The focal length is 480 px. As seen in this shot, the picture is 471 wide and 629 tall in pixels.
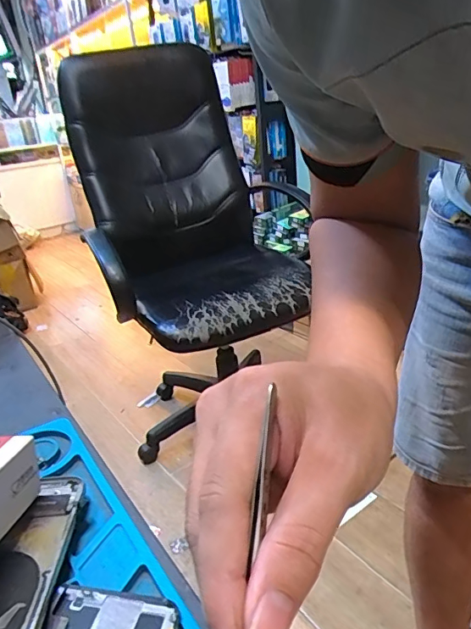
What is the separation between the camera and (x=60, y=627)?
0.619ft

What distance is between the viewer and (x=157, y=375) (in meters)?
2.05

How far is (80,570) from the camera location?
8.50 inches

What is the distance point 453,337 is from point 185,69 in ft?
4.24

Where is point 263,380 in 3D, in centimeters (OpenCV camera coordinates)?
(1.2, 2.8, 20.3)

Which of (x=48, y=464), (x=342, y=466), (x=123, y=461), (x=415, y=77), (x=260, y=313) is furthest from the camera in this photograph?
(x=123, y=461)

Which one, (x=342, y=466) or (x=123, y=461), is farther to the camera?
(x=123, y=461)

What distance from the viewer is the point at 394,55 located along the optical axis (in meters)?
0.24

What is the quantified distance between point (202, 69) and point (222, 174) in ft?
1.06

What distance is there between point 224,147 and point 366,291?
137.0 cm

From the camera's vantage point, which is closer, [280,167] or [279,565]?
[279,565]

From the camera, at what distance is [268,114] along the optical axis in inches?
84.07

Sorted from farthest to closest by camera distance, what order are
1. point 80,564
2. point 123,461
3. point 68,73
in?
1. point 123,461
2. point 68,73
3. point 80,564

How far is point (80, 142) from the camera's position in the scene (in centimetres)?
137.1

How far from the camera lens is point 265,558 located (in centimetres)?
16.5

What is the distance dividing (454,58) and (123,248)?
4.062 feet

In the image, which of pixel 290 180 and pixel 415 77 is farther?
pixel 290 180

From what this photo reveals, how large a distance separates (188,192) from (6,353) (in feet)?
3.84

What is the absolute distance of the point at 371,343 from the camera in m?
0.28

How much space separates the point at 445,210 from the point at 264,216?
1711mm

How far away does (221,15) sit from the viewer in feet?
6.73

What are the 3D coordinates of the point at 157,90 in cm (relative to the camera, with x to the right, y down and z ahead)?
(-24.0, -68.6, 145.9)

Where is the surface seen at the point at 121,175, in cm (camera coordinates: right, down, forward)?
(-34.7, -42.5, 145.2)
